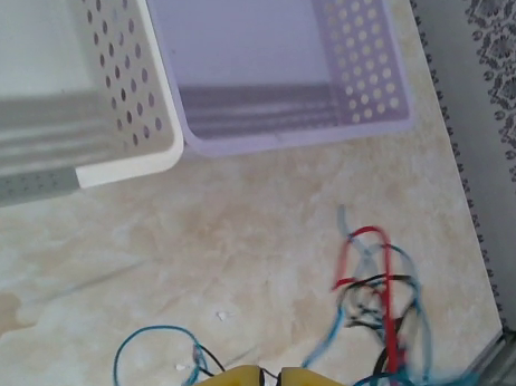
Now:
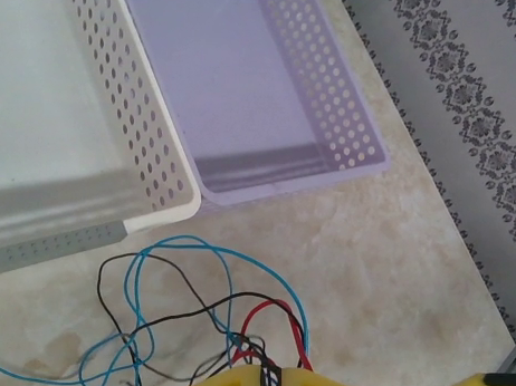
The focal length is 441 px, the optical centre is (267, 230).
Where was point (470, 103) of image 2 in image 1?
[508, 58]
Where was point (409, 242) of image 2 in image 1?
[414, 210]
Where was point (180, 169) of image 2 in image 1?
[160, 103]
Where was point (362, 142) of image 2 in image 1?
[385, 91]
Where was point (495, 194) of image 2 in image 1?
[513, 166]
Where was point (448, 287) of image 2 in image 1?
[446, 262]
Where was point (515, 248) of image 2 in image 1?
out of view
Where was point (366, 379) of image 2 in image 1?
[348, 358]
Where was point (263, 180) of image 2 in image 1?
[262, 122]
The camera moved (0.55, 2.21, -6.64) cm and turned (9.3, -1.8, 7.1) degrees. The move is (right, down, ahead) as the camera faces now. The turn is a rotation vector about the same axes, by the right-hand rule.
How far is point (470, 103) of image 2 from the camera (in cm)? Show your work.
Same point in image 1: (508, 58)
Lens distortion: small
With the camera's turn undone = (508, 58) rotated by (-9.3, 1.8, -7.1) degrees = (495, 106)
Parallax in x = 495 − 470 = 25 px
Pixels from centre = 495 − 267 = 228 px
Depth = (focal length × move right − pixels from centre × move ahead) / parallax = (441 × 0.55 − 228 × (-6.64)) / 25 = (242.55 − (-1513.92)) / 25 = 1756.47 / 25 = 70.3 cm
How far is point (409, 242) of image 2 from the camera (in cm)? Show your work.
Same point in image 1: (414, 210)
Lens distortion: small
With the camera's turn undone = (414, 210) rotated by (-9.3, 1.8, -7.1) degrees = (431, 263)
Parallax in x = 431 − 409 = 22 px
Pixels from centre = 431 − 267 = 164 px
Depth = (focal length × move right − pixels from centre × move ahead) / parallax = (441 × 0.55 − 164 × (-6.64)) / 22 = (242.55 − (-1088.96)) / 22 = 1331.51 / 22 = 60.5 cm
